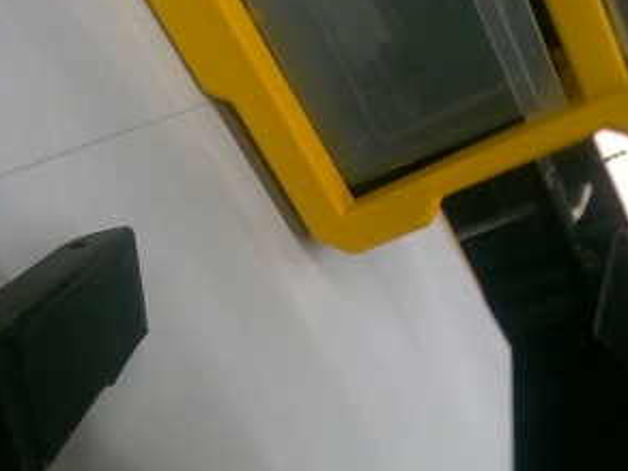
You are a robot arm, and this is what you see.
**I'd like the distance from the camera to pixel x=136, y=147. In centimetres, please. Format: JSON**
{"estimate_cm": 13.4}

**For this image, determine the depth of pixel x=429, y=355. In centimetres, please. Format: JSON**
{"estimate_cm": 25.1}

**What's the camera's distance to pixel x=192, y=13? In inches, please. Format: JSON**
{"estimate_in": 6.0}

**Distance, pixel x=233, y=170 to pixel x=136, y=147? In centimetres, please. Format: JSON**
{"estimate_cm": 3.9}

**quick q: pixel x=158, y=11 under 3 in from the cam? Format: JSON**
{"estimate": false}

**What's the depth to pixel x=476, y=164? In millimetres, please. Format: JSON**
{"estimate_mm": 145}

